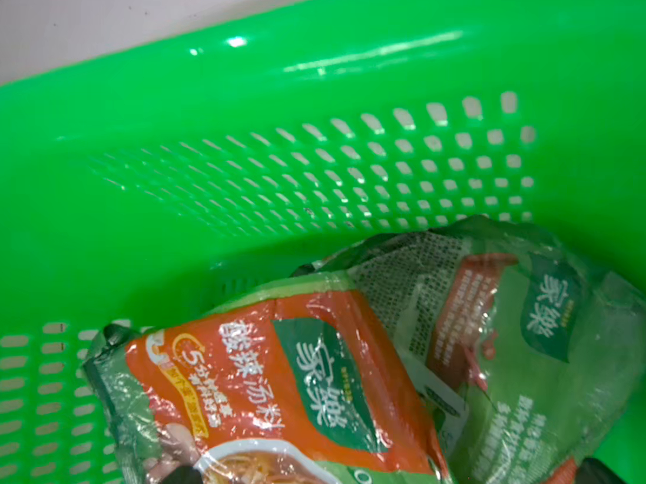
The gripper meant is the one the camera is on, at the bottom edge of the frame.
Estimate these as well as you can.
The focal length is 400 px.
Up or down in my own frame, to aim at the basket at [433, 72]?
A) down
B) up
B)
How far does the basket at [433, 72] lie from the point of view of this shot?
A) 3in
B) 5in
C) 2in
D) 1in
A)
